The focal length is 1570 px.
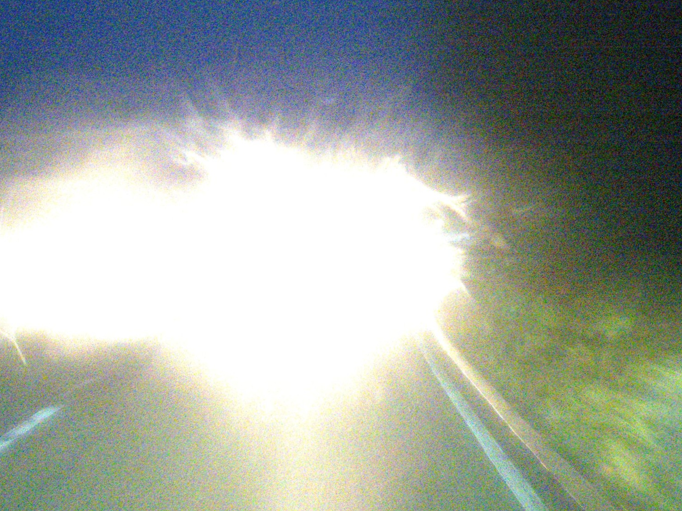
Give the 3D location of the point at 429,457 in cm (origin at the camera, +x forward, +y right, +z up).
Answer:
(1080, 61, -138)

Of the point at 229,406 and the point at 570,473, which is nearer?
the point at 570,473

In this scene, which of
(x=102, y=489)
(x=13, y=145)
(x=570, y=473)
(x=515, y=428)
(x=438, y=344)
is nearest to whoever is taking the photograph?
(x=102, y=489)

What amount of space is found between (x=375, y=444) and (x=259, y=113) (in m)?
42.0

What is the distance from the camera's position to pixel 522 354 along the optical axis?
16.5m

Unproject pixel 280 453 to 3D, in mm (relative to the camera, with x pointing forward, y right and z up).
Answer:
(10563, -408, -1321)

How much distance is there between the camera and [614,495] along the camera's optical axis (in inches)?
339

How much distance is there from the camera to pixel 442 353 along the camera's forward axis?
64.1 ft

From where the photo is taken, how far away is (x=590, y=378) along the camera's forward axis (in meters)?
13.2

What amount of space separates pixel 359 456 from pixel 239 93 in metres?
42.9

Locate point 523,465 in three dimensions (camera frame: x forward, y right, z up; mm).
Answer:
(10597, 1228, -1406)

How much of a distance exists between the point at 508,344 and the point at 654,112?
14.7 feet

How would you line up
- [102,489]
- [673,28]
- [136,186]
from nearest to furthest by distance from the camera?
[102,489]
[673,28]
[136,186]

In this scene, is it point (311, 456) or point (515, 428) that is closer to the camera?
point (311, 456)

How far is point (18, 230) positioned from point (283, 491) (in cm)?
1701

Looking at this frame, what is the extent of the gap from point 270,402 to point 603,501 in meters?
5.51

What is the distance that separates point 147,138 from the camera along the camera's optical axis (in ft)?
173

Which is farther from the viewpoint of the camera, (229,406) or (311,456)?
(229,406)

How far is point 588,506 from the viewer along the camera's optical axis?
8.64m

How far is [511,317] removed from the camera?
22084mm

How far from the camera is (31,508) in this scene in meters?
8.80

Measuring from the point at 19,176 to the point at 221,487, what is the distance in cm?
1659

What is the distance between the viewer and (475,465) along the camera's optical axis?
10.2m
